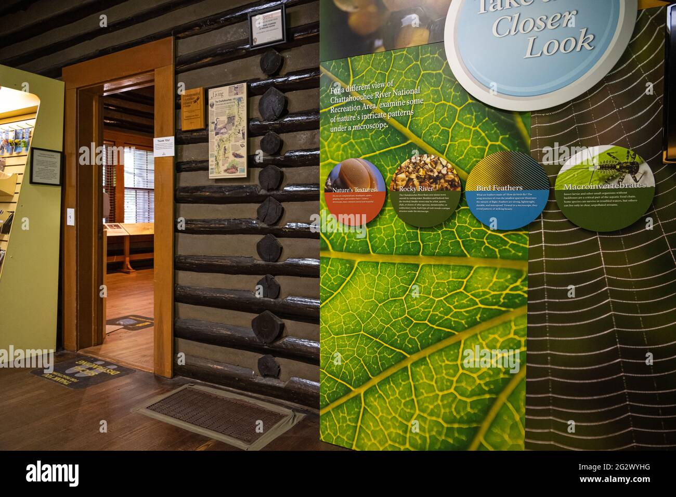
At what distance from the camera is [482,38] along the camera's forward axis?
1966mm

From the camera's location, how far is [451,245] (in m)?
2.09

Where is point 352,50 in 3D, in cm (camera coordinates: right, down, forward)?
(8, -113, 228)

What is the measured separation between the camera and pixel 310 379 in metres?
2.93

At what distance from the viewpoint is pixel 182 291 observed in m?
3.52

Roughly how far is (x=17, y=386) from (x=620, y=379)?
424cm

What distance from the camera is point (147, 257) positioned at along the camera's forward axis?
10.3 metres

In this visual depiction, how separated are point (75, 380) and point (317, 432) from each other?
2271 millimetres

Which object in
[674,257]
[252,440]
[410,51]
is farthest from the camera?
[252,440]

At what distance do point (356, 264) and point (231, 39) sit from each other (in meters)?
2.16

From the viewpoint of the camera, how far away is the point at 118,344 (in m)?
4.39

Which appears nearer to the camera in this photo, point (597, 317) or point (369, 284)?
point (597, 317)

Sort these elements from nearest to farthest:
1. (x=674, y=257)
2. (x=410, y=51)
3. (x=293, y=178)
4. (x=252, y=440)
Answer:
1. (x=674, y=257)
2. (x=410, y=51)
3. (x=252, y=440)
4. (x=293, y=178)

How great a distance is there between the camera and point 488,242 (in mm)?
2018

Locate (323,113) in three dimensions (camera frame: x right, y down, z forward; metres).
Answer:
(-0.08, -0.80, 2.38)

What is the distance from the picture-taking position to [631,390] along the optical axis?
182 centimetres

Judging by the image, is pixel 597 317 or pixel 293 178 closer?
pixel 597 317

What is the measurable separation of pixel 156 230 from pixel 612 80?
3.41m

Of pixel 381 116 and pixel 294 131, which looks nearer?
pixel 381 116

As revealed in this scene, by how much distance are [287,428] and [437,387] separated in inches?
43.9

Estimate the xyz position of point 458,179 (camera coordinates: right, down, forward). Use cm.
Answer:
(62, -36, 206)

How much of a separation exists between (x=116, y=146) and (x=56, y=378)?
7.83 meters

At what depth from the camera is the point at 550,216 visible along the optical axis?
6.28 ft
